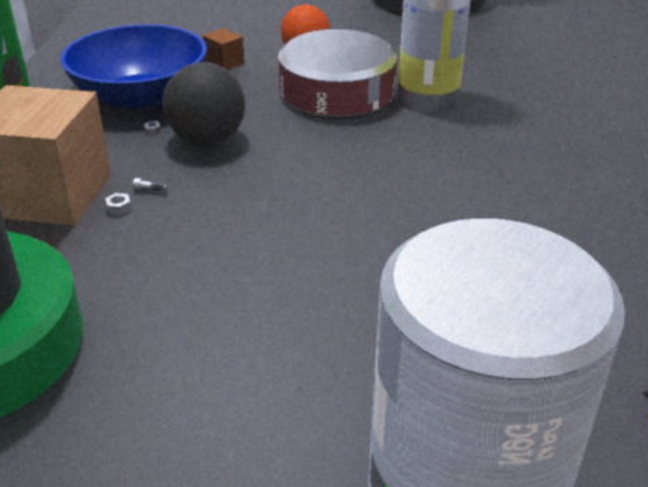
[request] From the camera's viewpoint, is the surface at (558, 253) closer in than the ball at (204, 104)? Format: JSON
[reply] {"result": true}
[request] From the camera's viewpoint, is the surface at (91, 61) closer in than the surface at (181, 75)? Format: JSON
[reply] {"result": false}
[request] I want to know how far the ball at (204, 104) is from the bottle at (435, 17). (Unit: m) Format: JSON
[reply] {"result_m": 0.163}
